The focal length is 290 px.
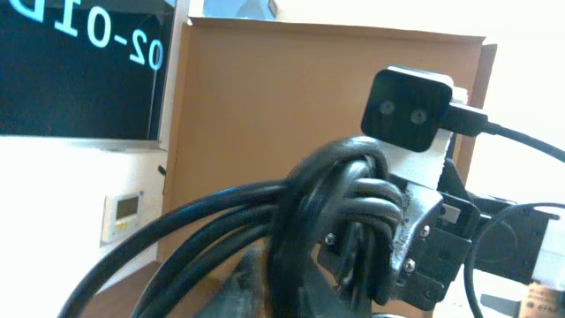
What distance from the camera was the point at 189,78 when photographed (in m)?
0.914

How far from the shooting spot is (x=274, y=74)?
0.844 meters

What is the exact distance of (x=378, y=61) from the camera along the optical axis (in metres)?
0.765

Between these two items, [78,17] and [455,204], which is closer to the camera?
[455,204]

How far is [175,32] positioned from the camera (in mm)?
921

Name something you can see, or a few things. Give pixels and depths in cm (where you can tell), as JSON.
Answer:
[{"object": "dark screen", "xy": [79, 71], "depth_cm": 64.3}, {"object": "cables", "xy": [340, 208]}, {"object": "cardboard panel", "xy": [291, 97], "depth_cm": 83.5}]

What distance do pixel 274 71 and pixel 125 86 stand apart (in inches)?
16.40

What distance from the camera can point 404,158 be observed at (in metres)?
0.180

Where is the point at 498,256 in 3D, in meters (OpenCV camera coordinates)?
(0.169, 0.076, 0.222)

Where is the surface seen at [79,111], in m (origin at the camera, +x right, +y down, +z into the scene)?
(-0.472, -0.111, 0.659)

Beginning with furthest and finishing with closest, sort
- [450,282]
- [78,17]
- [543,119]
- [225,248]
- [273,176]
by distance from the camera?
[543,119] > [273,176] > [78,17] > [450,282] > [225,248]

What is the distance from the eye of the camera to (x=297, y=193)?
9.1 cm

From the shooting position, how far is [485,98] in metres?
0.687

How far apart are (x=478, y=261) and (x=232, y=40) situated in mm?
842

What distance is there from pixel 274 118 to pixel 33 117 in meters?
0.553

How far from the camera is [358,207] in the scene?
99mm

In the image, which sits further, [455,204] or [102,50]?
[102,50]

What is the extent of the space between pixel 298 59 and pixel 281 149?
0.264 metres
